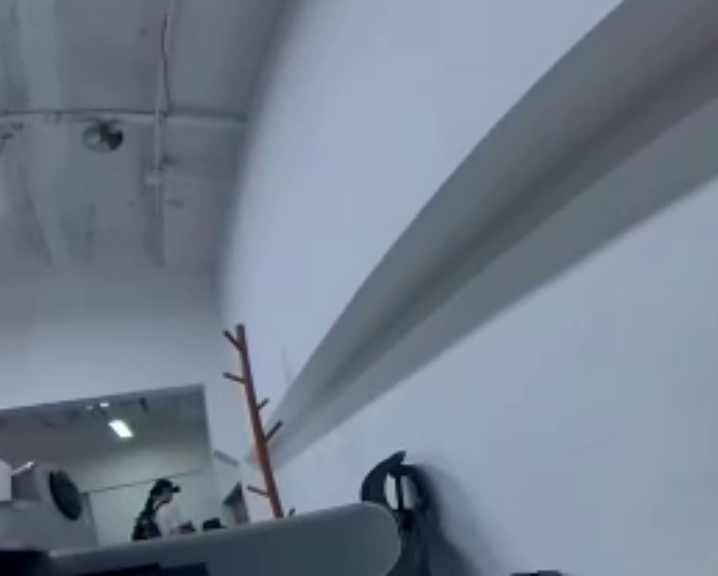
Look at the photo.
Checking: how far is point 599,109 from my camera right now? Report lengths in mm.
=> It's roughly 527 mm from the lens.
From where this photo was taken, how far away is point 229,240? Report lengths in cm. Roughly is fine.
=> That's 290 cm.
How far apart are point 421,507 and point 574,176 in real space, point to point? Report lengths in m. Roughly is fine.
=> roughly 0.90 m
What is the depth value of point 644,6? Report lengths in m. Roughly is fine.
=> Point 644,6 sits about 0.37 m away.
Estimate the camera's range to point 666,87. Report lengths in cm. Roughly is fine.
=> 47 cm, roughly.
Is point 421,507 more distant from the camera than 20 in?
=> Yes.
